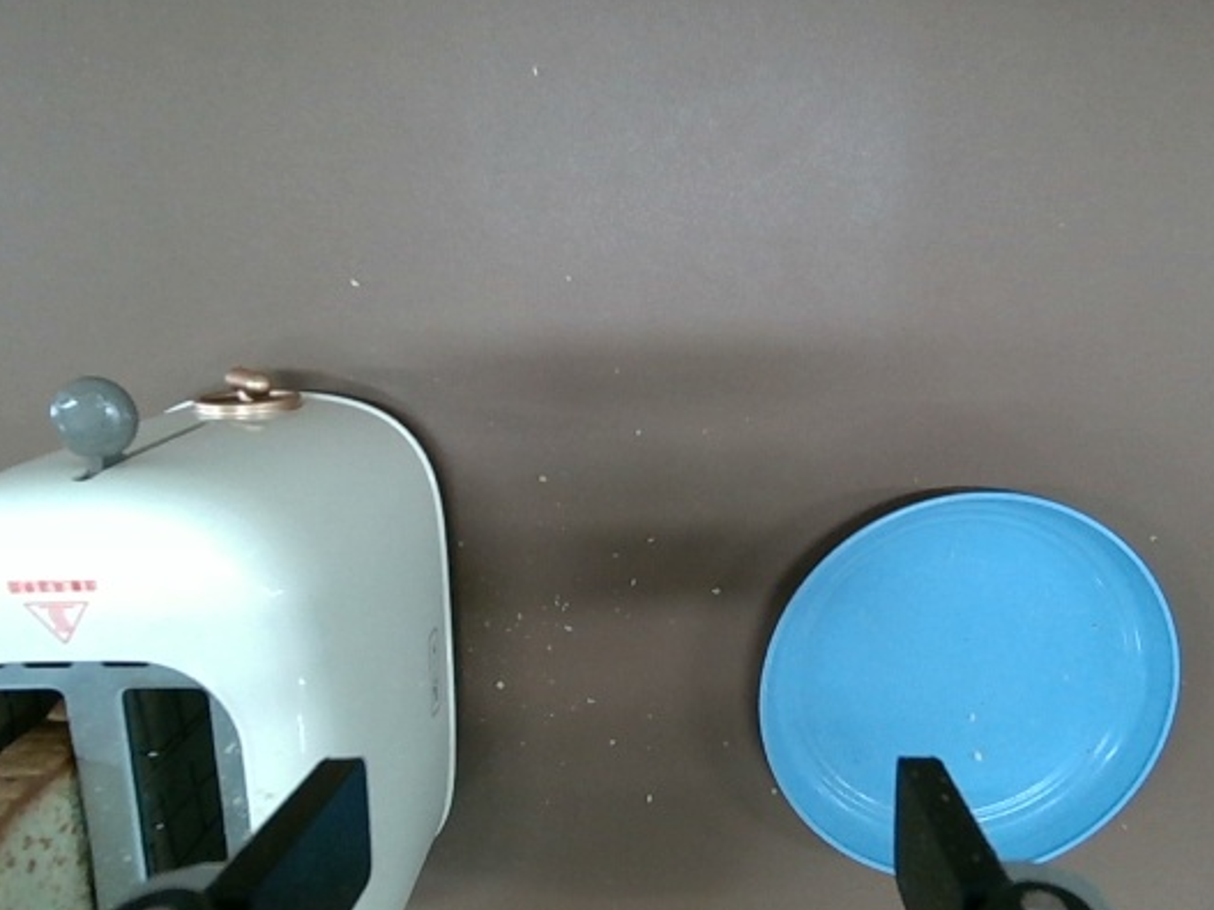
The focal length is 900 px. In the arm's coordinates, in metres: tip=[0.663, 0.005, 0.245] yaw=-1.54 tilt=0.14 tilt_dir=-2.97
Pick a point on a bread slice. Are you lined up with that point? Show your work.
Bread slice: pixel (21, 883)
Where the gripper would land: (657, 447)
Gap right in the picture: about -0.175 m
Gap up in the picture: about -0.074 m
Picture right, in the arm's axes = (cos(yaw), sin(yaw)) = (cos(-1.54), sin(-1.54)) = (0.031, -1.000)
Picture up, in the arm's axes = (-sin(yaw), cos(yaw)) = (1.000, 0.031)
Move = gap right * picture right + gap up * picture up = -0.175 * (0.031, -1.000) + (-0.074) * (1.000, 0.031) = (-0.079, 0.173) m
Goal = tip + move = (0.663, 0.005) + (-0.079, 0.173) = (0.584, 0.178) m
Distance to move = sqrt((-0.079)^2 + 0.173^2) = 0.190 m
Lined up (within 0.02 m)? 0.190 >= 0.02, so no
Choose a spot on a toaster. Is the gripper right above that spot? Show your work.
Toaster: pixel (210, 579)
Where the gripper would land: (657, 447)
Gap right in the picture: about -0.124 m
Gap up in the picture: about 0.005 m (measured parallel to the ground, though from here the point appears below the landing spot)
Picture right, in the arm's axes = (cos(yaw), sin(yaw)) = (cos(-1.54), sin(-1.54)) = (0.031, -1.000)
Picture up, in the arm's axes = (-sin(yaw), cos(yaw)) = (1.000, 0.031)
Move = gap right * picture right + gap up * picture up = -0.124 * (0.031, -1.000) + 0.005 * (1.000, 0.031) = (0.001, 0.124) m
Goal = tip + move = (0.663, 0.005) + (0.001, 0.124) = (0.664, 0.129) m
Distance to move = sqrt(0.001^2 + 0.124^2) = 0.124 m
Lined up (within 0.02 m)? 0.124 >= 0.02, so no
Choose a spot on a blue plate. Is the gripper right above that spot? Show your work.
Blue plate: pixel (984, 630)
Where the gripper would land: (657, 447)
Gap right in the picture: about 0.155 m
Gap up in the picture: about -0.094 m
Picture right, in the arm's axes = (cos(yaw), sin(yaw)) = (cos(-1.54), sin(-1.54)) = (0.031, -1.000)
Picture up, in the arm's axes = (-sin(yaw), cos(yaw)) = (1.000, 0.031)
Move = gap right * picture right + gap up * picture up = 0.155 * (0.031, -1.000) + (-0.094) * (1.000, 0.031) = (-0.089, -0.158) m
Goal = tip + move = (0.663, 0.005) + (-0.089, -0.158) = (0.574, -0.153) m
Distance to move = sqrt((-0.089)^2 + (-0.158)^2) = 0.181 m
Lined up (within 0.02 m)? 0.181 >= 0.02, so no
